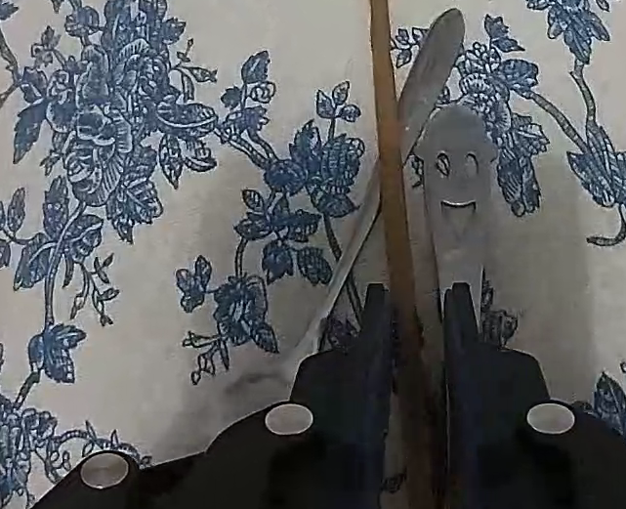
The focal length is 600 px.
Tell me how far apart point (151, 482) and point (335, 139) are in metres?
0.097

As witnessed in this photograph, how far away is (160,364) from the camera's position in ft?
0.457

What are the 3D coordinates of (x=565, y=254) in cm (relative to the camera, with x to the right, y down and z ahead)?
(6.0, 0.1, 13.4)

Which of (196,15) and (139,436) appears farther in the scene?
(196,15)

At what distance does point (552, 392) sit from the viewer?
127 millimetres

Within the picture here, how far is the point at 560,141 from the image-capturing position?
14.2 centimetres

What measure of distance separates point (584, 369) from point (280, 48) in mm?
114

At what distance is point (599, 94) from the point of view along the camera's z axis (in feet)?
0.472

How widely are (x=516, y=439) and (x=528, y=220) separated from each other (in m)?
0.072

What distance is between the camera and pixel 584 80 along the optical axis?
14.5 cm

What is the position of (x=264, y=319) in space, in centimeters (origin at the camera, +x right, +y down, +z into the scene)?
(-1.1, 1.5, 13.9)

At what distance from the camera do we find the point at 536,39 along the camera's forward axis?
0.150 m

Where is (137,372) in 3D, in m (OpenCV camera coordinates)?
(-0.043, 0.029, 0.139)

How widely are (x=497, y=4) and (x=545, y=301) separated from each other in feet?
0.281

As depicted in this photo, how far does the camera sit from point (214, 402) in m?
0.135

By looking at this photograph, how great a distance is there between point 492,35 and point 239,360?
0.354 ft

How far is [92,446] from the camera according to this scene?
0.445ft

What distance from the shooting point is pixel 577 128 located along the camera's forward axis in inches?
5.60

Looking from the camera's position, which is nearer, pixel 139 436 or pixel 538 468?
pixel 538 468

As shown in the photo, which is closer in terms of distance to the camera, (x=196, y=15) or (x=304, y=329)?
(x=304, y=329)

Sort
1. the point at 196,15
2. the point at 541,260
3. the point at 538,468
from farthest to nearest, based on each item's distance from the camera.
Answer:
the point at 196,15 → the point at 541,260 → the point at 538,468

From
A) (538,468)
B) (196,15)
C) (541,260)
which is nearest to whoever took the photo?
(538,468)

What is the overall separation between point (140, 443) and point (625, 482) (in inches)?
4.20
